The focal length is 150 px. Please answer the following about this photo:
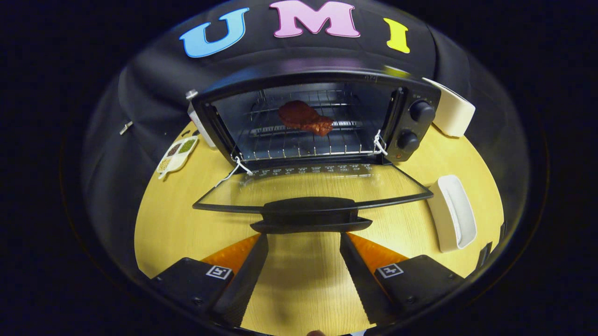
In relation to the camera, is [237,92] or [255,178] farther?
[255,178]

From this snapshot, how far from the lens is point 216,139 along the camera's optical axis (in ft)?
0.640

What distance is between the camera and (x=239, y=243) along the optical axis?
116 millimetres

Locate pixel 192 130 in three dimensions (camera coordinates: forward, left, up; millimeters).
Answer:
(436, 414, 187)

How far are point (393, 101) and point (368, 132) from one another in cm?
10.6

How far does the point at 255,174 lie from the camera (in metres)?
0.265

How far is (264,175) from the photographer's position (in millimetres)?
262

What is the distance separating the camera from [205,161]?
1.007ft

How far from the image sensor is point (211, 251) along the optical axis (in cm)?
17.9

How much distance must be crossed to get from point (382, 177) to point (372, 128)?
0.311 ft

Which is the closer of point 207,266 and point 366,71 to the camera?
point 207,266

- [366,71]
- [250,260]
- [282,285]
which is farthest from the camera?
[282,285]

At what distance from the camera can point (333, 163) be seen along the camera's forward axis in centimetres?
25.8

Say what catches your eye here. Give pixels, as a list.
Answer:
- toaster oven (317,116)
- door handle (308,214)
- wire rack (299,140)

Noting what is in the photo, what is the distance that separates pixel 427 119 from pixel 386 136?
2.81 inches

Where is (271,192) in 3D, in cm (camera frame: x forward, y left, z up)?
(24.0, 5.2, -3.3)

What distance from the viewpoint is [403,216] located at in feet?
0.613

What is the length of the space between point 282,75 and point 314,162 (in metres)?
0.173
